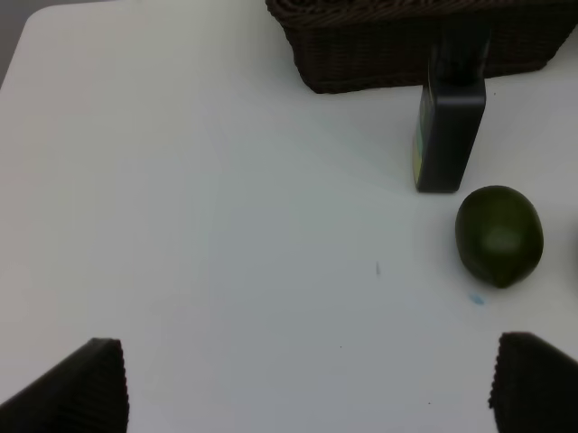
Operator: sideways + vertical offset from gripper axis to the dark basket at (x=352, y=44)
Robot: right 4.8cm, then up 3.0cm
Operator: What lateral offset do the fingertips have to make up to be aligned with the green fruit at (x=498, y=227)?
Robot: right 13.6cm
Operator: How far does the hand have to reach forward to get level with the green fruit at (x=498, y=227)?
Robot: 23.6cm
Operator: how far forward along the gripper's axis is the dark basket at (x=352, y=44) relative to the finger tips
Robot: 37.8cm
